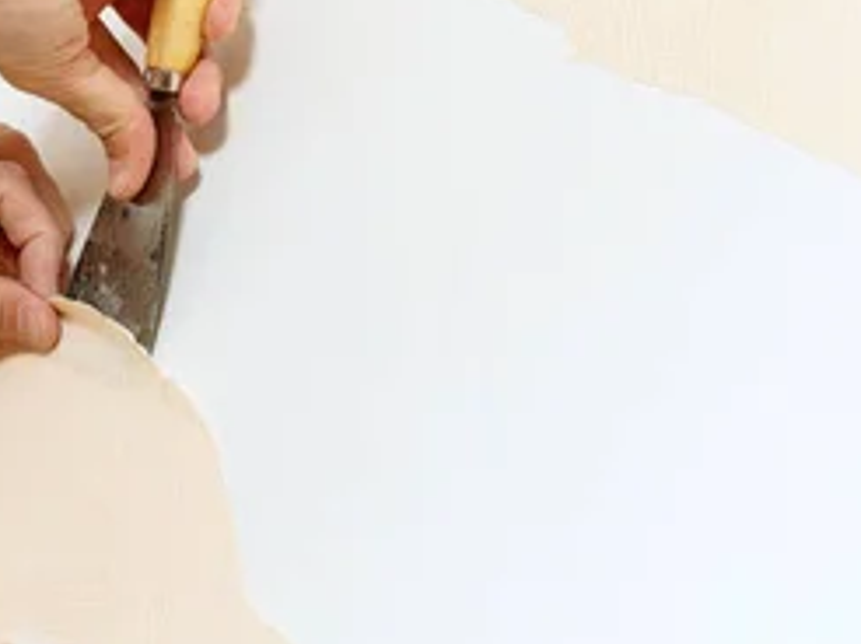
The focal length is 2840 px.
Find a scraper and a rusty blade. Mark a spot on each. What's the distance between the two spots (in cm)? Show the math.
Scraper: at (169, 57), depth ≈ 115.5 cm
Rusty blade: at (134, 239), depth ≈ 116.4 cm
Difference across the image ≈ 7.5 cm
Depth difference = 116.4 - 115.5 = 0.9 cm
Straight-line distance = √(difference across the image² + depth difference²) = √(7.5² + 0.9²) = 7.6 cm
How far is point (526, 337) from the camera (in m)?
1.046
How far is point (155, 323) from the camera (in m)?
1.161
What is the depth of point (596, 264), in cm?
104.1
